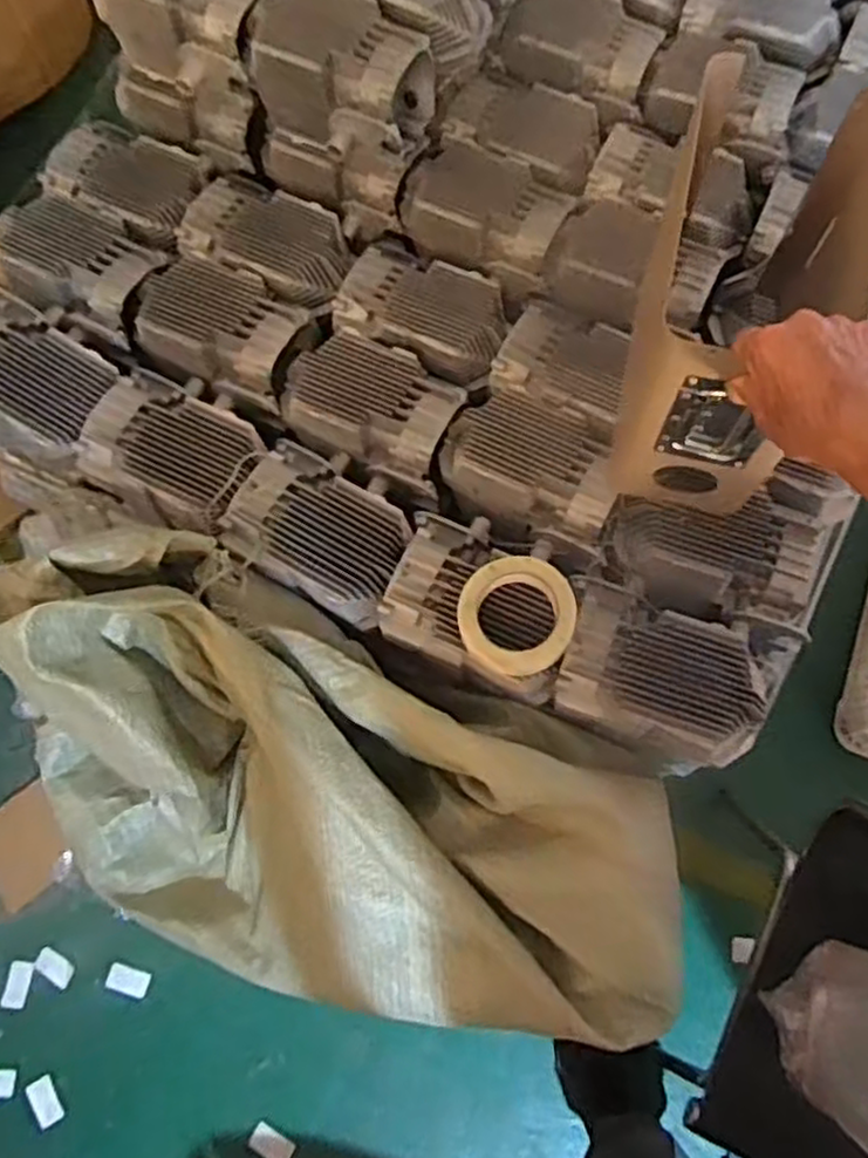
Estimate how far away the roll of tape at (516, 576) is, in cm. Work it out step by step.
Endpoints: (516, 555), (516, 678)
Real span ~ 12.0 cm
Span in pixels = 678 - 555 = 123 px
Focal length ~ 820 px
Distance from the camera = focal length * real span / span in pixels = 820 * 12.0 / 123 = 80.0 cm
